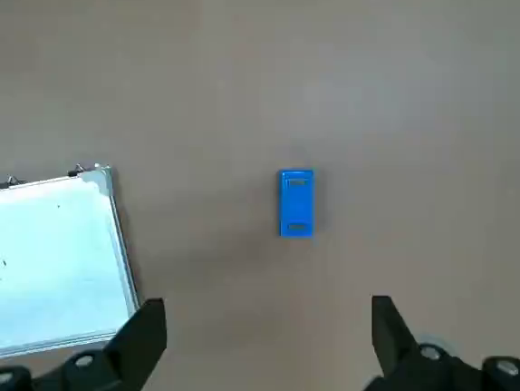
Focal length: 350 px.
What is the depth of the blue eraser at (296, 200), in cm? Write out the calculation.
Physical span ≈ 11.0 cm
Opposite edges: (296, 169), (296, 237)
Span in the image = 237 − 169 = 68 px
Distance = focal length × physical span ÷ span in the image = 350 × 11.0 ÷ 68 = 56.6 cm
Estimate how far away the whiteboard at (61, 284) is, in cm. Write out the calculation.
Physical span ≈ 28.9 cm
Opposite edges: (44, 182), (71, 344)
Span in the image = √((71 − 44)² + (344 − 182)²) = 164 px
Distance = focal length × physical span ÷ span in the image = 350 × 28.9 ÷ 164 = 61.7 cm
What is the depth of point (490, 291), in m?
0.603
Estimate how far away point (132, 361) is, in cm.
11.2
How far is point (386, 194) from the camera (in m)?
0.589
